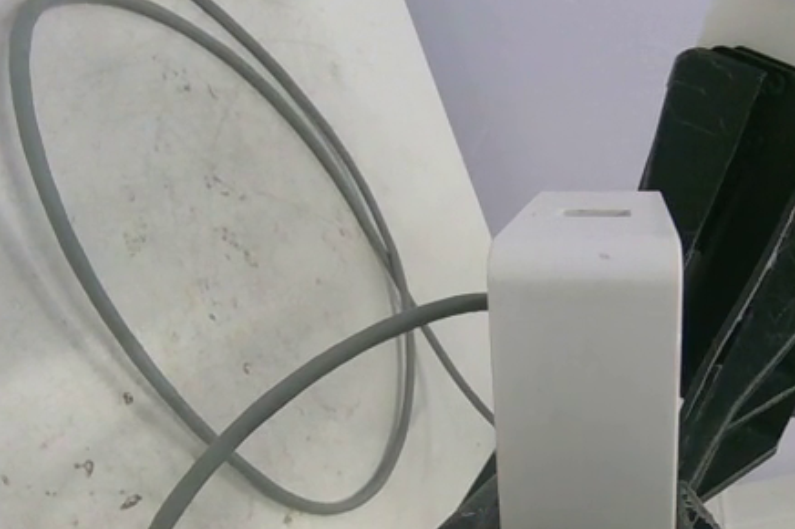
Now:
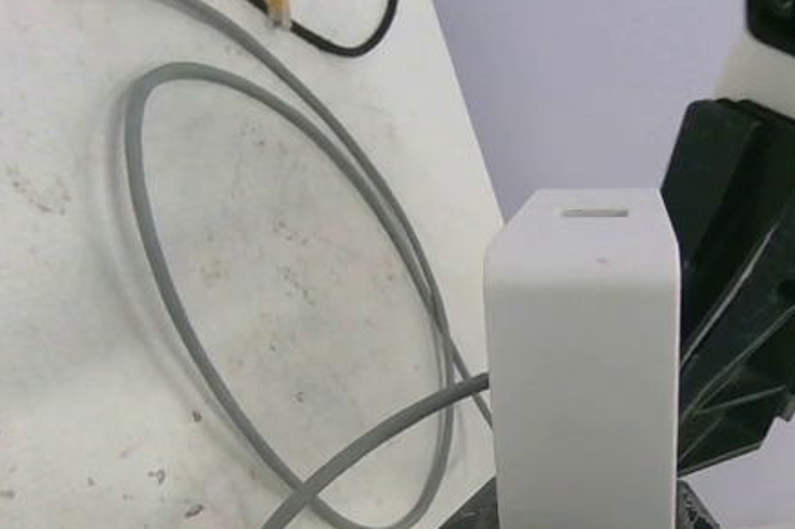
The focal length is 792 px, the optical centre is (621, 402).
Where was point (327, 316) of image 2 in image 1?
[272, 278]
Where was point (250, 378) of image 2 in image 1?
[188, 352]
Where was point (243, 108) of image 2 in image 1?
[163, 49]
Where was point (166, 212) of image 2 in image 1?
[78, 171]
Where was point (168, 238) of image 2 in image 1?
[82, 200]
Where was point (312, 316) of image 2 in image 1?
[256, 279]
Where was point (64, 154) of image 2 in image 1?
out of view
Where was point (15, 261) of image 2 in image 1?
out of view
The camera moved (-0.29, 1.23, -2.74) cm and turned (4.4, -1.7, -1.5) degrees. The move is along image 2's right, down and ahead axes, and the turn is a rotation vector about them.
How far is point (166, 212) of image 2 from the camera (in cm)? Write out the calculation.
In image 1: (78, 171)
Lens distortion: too large to triangulate
Estimated depth ≈ 37.7 cm
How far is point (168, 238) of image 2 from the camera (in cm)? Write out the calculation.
In image 1: (82, 200)
Lens distortion: too large to triangulate
Estimated depth ≈ 37.5 cm
